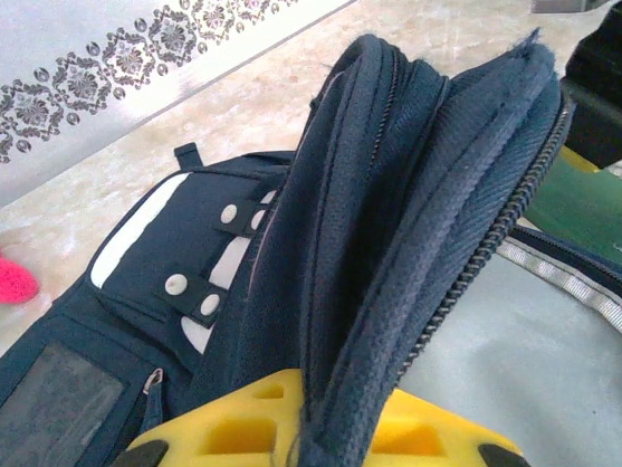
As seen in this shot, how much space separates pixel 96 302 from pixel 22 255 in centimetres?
20.6

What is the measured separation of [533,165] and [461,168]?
0.014 metres

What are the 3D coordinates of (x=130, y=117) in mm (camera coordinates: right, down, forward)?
(-223, -142, 543)

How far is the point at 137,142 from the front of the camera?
52.5 cm

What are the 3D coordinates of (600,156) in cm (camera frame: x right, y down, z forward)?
(17.1, -4.5, 25.4)

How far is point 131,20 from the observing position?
48.8 cm

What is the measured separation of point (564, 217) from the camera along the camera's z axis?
33.5 cm

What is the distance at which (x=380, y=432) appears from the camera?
0.070 meters

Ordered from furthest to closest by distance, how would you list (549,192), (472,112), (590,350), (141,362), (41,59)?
(41,59) → (549,192) → (141,362) → (590,350) → (472,112)

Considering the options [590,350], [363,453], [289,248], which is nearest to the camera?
[363,453]

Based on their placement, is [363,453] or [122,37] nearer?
[363,453]

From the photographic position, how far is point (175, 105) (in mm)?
561

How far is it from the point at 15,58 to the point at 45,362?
329 mm

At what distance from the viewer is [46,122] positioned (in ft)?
1.594

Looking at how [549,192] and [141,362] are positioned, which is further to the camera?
[549,192]

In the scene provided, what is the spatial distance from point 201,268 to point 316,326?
21.8 cm

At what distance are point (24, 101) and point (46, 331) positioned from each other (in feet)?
0.971

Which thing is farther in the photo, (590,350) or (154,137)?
(154,137)

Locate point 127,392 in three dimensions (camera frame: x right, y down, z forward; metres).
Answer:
(-0.104, 0.090, 0.249)

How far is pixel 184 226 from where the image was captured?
30.9 centimetres

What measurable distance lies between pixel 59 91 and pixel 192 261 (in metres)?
0.324

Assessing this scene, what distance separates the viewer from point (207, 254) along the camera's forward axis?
28.8 centimetres

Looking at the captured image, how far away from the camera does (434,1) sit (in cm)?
61.9
